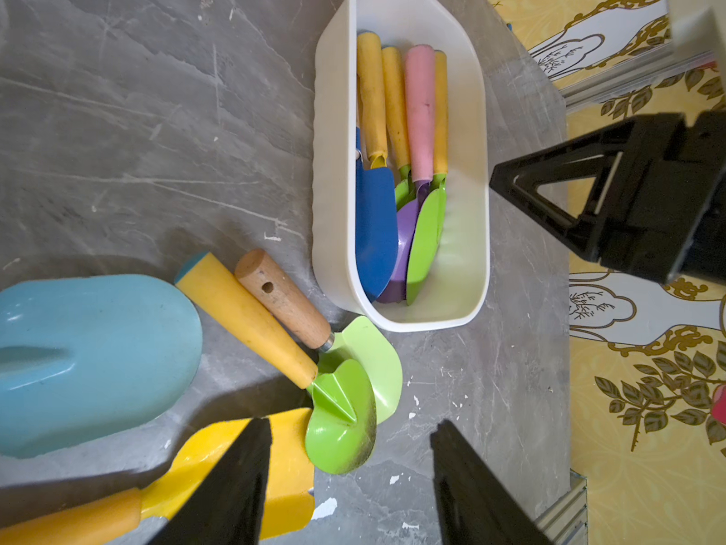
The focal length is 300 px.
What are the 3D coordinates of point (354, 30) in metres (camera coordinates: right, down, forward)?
(-0.006, -0.140, 0.184)

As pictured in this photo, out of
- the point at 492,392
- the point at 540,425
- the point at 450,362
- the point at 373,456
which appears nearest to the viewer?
the point at 373,456

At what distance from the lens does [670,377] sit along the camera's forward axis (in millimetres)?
558

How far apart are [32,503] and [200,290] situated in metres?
0.11

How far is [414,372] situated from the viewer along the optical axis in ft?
1.02

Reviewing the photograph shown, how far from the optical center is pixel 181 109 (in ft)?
0.58

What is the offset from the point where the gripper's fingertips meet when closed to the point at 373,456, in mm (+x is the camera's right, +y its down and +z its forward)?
(14, 103, 176)

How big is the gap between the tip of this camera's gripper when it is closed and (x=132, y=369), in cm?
13.3

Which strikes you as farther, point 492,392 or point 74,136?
point 492,392

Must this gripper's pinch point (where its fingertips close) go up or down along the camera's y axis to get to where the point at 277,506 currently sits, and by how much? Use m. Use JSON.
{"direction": "down", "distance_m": 0.092}

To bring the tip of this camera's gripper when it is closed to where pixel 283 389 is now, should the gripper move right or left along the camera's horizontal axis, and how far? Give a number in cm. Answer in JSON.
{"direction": "left", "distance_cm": 5.2}

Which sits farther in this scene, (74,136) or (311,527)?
(311,527)

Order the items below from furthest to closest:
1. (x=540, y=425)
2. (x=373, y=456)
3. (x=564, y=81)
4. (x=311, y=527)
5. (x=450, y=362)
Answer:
(x=564, y=81) > (x=540, y=425) > (x=450, y=362) > (x=373, y=456) > (x=311, y=527)

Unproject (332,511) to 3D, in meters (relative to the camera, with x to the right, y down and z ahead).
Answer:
(-0.025, 0.176, 0.243)

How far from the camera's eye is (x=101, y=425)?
14.7 centimetres

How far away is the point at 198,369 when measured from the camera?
0.18 meters

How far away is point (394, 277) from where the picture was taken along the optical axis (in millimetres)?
259

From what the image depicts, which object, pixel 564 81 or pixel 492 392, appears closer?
pixel 492 392

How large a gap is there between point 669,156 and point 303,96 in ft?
0.72

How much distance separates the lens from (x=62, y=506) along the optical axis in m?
0.14

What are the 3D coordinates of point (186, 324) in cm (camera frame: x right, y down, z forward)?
(-10.4, 2.8, 17.3)

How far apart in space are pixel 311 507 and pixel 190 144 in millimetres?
232

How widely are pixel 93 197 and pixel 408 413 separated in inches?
11.49

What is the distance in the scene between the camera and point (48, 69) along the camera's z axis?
0.14 m

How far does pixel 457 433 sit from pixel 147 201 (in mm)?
186

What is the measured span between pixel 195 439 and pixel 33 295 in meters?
0.10

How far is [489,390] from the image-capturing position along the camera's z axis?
1.328 feet
